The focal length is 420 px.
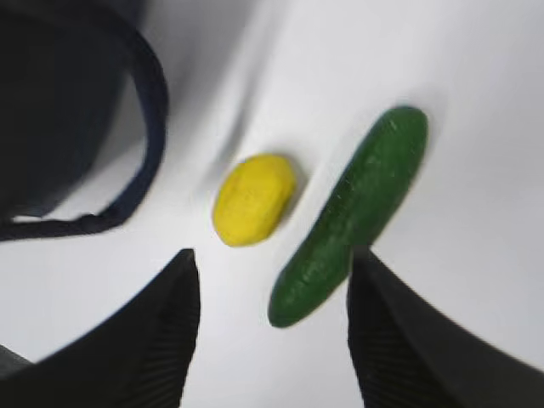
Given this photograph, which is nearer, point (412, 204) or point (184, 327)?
point (184, 327)

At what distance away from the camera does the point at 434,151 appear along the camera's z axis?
270 millimetres

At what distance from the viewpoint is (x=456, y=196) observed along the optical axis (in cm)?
27.1

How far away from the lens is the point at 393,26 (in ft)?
0.865

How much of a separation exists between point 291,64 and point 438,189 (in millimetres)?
129

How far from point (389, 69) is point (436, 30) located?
0.113ft

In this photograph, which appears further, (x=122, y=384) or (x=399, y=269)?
(x=399, y=269)

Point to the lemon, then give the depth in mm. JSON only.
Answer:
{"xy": [253, 200], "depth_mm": 265}

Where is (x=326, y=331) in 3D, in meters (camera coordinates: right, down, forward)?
(0.039, 0.104, 0.305)

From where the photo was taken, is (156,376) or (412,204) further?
(412,204)

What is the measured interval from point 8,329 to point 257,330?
237mm

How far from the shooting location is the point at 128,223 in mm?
334

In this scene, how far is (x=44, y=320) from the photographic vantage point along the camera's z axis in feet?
1.207

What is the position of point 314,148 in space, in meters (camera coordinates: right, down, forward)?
(0.028, -0.028, 0.289)

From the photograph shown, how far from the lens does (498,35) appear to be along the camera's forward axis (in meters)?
0.249

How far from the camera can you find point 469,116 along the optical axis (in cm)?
26.1

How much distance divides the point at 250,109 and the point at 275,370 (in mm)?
198

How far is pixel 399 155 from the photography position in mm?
242
